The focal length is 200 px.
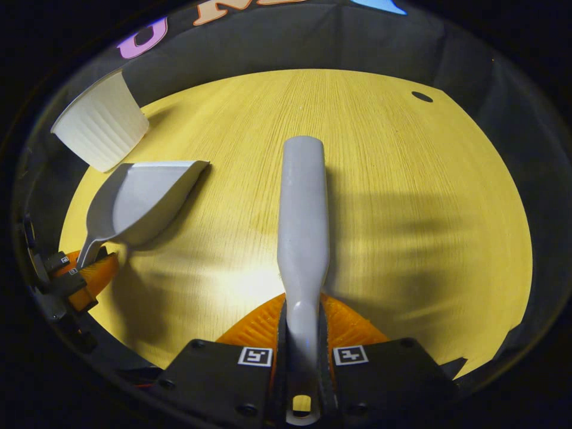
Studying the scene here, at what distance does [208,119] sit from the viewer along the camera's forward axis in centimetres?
27.2

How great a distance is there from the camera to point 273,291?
0.153 metres

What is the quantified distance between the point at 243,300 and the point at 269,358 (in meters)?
0.101

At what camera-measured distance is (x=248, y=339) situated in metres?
0.079

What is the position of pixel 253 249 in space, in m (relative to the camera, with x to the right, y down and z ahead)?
(-0.029, 0.035, 0.172)

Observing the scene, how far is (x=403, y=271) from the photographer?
145mm

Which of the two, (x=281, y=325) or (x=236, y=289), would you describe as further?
(x=236, y=289)

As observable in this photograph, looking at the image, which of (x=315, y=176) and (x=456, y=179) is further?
(x=456, y=179)

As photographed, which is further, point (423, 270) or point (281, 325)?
point (423, 270)

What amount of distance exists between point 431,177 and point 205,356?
26.8cm

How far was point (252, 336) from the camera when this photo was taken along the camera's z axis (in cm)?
8.2

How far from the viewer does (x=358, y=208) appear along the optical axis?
17.5 cm

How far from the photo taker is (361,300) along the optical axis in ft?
0.461

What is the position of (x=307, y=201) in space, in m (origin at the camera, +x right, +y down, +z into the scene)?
(0.013, -0.009, 0.114)

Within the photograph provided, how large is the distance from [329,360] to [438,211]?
0.194 meters

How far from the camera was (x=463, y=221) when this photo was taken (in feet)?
0.507

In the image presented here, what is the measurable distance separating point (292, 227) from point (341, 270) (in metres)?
0.077

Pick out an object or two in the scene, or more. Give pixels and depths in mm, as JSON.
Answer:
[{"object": "small broom", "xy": [304, 208], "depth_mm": 112}]
